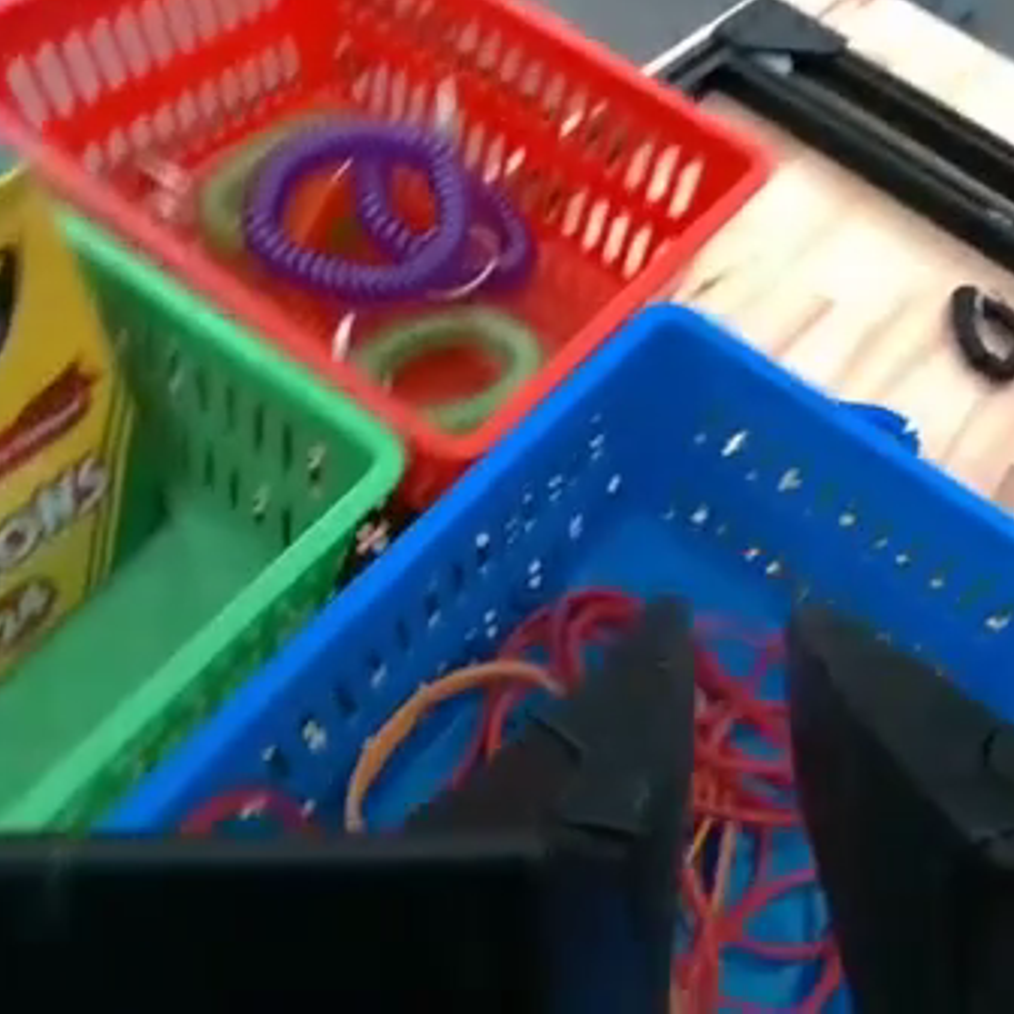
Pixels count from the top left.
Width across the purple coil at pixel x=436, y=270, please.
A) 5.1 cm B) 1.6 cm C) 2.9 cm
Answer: A
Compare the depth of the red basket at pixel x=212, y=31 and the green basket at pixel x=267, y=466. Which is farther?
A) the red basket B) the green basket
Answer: A
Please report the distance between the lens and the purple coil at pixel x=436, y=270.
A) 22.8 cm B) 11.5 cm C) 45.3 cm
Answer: A
